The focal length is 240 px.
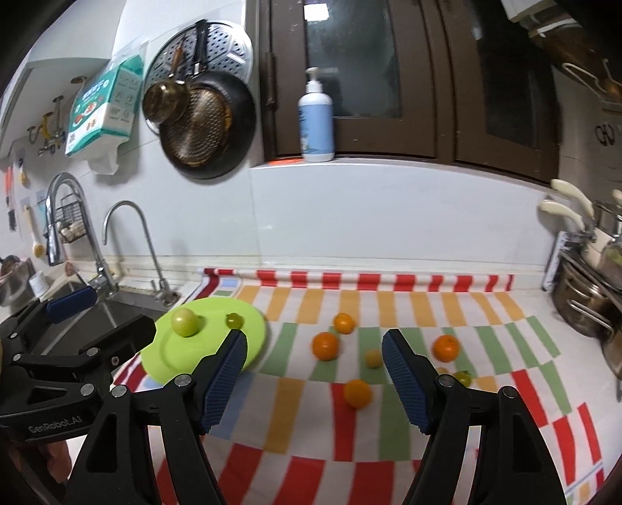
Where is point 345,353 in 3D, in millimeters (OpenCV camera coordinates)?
(46, 125, 331)

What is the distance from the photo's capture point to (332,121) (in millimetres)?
375

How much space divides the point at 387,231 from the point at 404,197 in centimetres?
7.4

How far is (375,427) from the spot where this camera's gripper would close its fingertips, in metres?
0.18

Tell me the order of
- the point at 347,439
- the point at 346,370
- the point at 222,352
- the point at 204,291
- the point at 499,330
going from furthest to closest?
the point at 204,291
the point at 499,330
the point at 346,370
the point at 347,439
the point at 222,352

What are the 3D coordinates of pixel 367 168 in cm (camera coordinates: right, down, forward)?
(9.2, -17.3, 38.5)

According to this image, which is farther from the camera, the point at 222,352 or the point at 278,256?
the point at 278,256

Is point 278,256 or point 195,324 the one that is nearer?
point 195,324

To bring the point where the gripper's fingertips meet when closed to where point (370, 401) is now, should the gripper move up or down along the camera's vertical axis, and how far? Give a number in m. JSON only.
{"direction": "down", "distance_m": 0.127}

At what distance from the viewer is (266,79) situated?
36.6 centimetres

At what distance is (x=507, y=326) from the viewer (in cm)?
32.9

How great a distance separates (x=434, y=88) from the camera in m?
0.34

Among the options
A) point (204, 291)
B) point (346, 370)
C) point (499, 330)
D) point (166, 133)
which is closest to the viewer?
point (346, 370)

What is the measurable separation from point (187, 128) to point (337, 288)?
1.409ft

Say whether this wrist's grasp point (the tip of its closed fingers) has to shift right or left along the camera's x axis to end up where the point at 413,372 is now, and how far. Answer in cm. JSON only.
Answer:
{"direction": "right", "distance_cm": 3.6}

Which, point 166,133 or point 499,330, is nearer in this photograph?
point 499,330

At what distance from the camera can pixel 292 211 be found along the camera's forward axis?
44.5 centimetres

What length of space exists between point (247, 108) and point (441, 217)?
0.41 m

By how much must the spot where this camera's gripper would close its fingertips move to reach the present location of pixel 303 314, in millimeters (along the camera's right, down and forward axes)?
(-21, 46, 288)

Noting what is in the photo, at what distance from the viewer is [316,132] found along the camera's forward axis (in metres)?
0.37

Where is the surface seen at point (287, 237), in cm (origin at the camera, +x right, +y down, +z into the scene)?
(-5.3, -5.9, 47.1)

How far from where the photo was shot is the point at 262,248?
1.607 ft

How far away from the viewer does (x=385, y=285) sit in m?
0.46

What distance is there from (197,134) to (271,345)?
388 millimetres

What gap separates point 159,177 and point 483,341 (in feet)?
2.39

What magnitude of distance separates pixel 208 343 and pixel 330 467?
26.0 centimetres

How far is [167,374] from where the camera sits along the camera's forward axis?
10.67 inches
